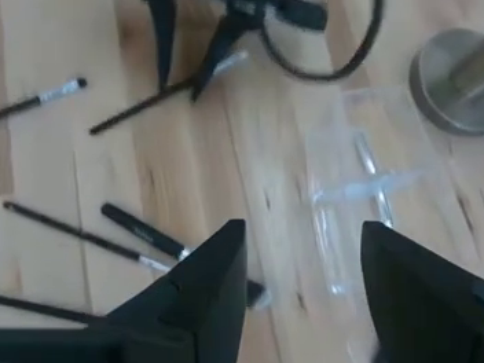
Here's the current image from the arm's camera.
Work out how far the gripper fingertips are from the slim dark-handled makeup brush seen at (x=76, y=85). 294 mm
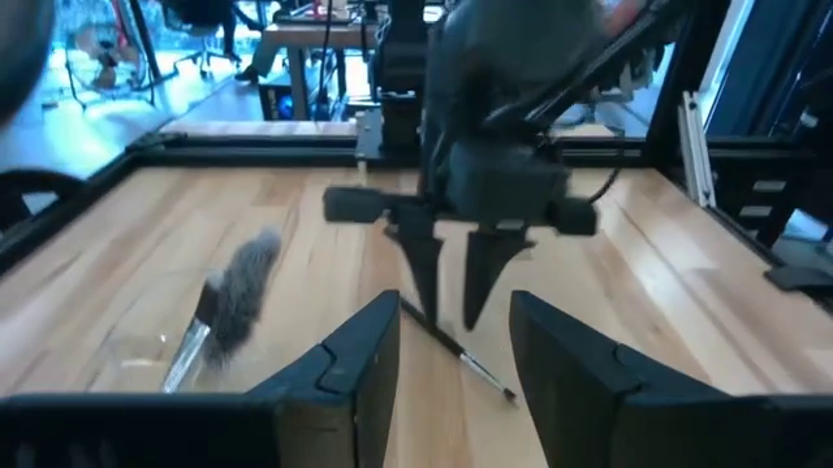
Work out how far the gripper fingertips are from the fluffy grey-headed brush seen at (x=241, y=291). 133 mm
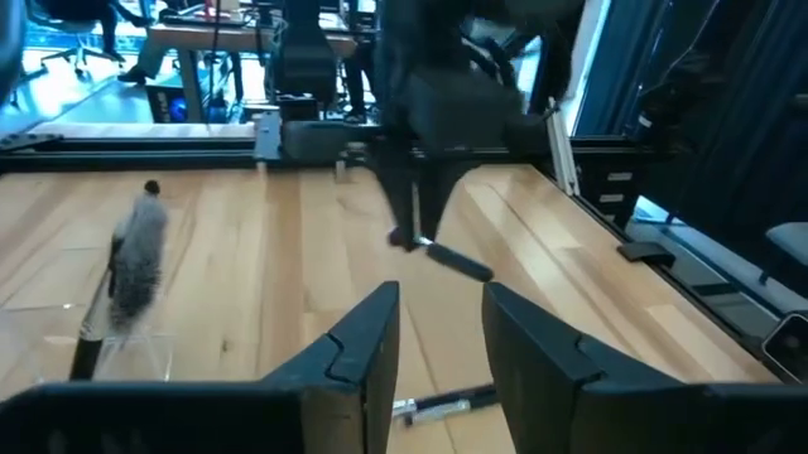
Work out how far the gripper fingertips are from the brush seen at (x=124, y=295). 162 mm
